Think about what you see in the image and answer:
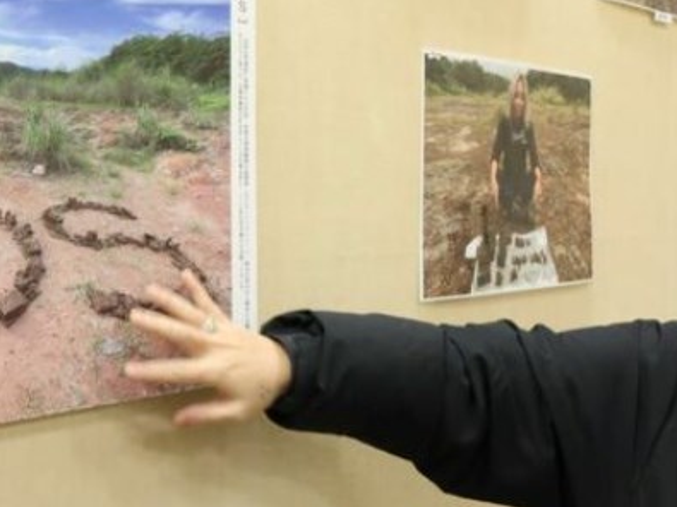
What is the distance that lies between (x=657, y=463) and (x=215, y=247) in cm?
48

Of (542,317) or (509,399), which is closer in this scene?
(509,399)

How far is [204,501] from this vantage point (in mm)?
902

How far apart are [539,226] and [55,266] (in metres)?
0.67

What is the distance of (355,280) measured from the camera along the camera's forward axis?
1015mm

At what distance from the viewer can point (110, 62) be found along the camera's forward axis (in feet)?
2.61

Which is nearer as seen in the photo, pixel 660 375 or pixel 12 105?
pixel 12 105

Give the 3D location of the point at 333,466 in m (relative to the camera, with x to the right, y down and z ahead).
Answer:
(-0.01, 0.21, 1.03)

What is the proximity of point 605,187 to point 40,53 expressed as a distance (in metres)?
0.86

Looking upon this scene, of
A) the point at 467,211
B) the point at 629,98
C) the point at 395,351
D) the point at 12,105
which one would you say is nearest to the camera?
the point at 12,105

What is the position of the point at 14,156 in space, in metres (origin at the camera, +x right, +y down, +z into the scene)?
(-0.24, -0.07, 0.74)

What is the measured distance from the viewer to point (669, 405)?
100cm

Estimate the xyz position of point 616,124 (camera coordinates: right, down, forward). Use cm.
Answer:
(38, -18, 138)

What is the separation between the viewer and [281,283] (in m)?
0.94

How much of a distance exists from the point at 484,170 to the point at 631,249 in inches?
15.1

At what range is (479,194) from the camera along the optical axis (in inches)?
45.6

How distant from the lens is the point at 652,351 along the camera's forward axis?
100 cm

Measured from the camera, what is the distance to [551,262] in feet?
4.18

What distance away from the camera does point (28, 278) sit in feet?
2.46

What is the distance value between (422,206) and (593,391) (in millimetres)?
264

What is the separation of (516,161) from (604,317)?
1.03 ft

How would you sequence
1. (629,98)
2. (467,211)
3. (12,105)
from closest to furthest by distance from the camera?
(12,105) → (467,211) → (629,98)

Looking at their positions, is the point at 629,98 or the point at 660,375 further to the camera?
the point at 629,98
